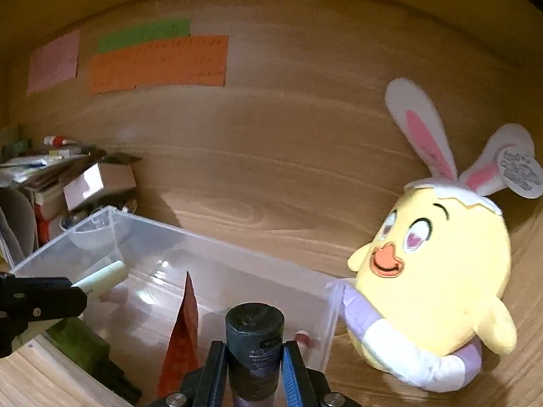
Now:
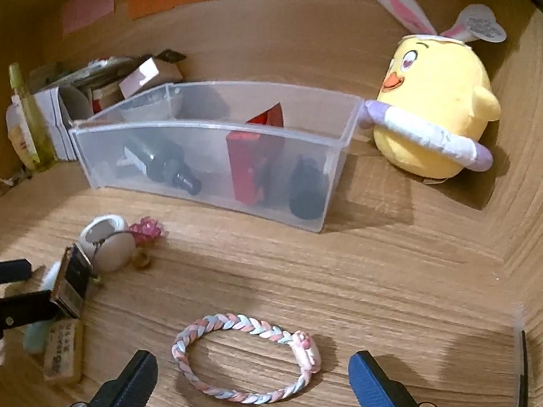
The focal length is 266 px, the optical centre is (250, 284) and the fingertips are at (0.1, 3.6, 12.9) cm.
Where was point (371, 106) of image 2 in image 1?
[350, 306]
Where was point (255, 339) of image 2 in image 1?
out of view
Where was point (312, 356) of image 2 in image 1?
out of view
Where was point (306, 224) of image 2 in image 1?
out of view
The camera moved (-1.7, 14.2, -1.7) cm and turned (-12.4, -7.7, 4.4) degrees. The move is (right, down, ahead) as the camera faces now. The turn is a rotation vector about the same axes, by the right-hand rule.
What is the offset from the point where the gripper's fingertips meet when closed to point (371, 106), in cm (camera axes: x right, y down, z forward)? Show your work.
Same point in image 1: (350, 306)
Lens distortion: too large to triangulate
Depth ~ 19.3 cm
Right of the camera ~ 11.6 cm
Down from the camera ~ -17.2 cm
From the fingertips = (right, down, depth) - fingertips = (11.6, -17.2, 19.3) - (0.1, 3.6, 12.9) = (11.5, -20.8, 6.4) cm
If I closed now, would that point be between the fingertips? no
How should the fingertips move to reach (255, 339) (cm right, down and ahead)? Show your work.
Same point in image 1: out of view, so can't triangulate
Depth ~ 13.8 cm
Right of the camera = (x - centre x) * depth / focal length = (255 - 250) * 13.8 / 266 = 0.3 cm
Down from the camera = (y - centre y) * depth / focal length = (339 - 284) * 13.8 / 266 = 2.9 cm
From the fingertips = (right, down, depth) - fingertips = (0.3, 2.9, 13.8) - (0.1, 3.6, 12.9) = (0.2, -0.7, 0.9) cm
If I closed now, would that point be between the fingertips? maybe
